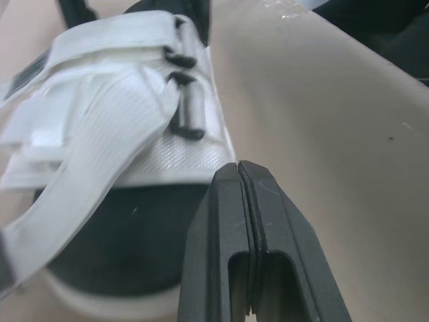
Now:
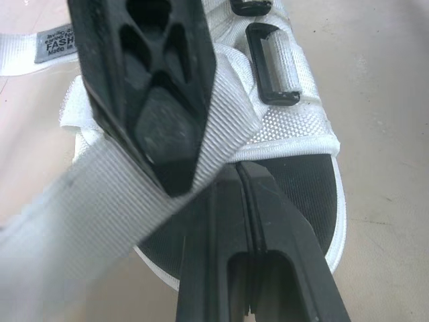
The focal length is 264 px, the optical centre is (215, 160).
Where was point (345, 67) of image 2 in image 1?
[271, 127]
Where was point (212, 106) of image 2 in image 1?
moved
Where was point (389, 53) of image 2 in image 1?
[305, 116]
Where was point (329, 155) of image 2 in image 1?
hidden
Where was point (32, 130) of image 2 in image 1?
out of view
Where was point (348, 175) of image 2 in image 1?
hidden
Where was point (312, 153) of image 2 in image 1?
hidden
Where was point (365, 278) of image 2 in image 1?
out of view
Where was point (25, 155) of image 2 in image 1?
out of view
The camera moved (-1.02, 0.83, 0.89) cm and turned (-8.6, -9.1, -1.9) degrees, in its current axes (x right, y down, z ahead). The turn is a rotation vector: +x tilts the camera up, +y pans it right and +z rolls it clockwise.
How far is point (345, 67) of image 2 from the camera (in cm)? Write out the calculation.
In image 1: (271, 127)
Lens distortion: small
Without the rotation = (271, 127) rotated by (8.6, 9.1, 1.9) degrees = (321, 86)
Disparity in x = 321 - 345 = -24 px
Pixels from centre = 321 - 215 = 106 px
Depth = (focal length · move right - pixels from centre · move ahead) / disparity = (264 · (-1.02) - 106 · 0.89) / (-24) = (-269.28 - 94.34) / (-24) = -363.62 / (-24) = 15.2 cm
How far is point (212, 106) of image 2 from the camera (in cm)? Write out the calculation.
In image 1: it moved, so can't triangulate
Depth ≈ 5.8 cm
